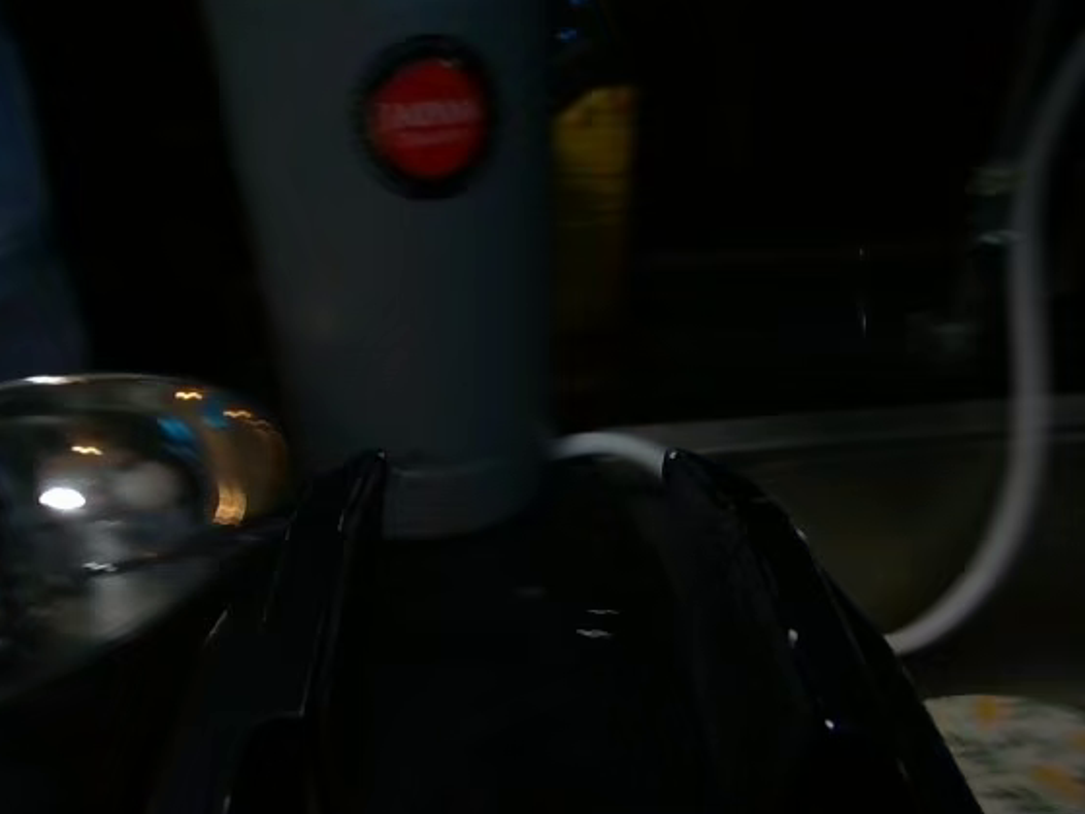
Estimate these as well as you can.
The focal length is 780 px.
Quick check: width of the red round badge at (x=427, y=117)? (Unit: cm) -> 4.1
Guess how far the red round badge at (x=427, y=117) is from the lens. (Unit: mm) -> 243
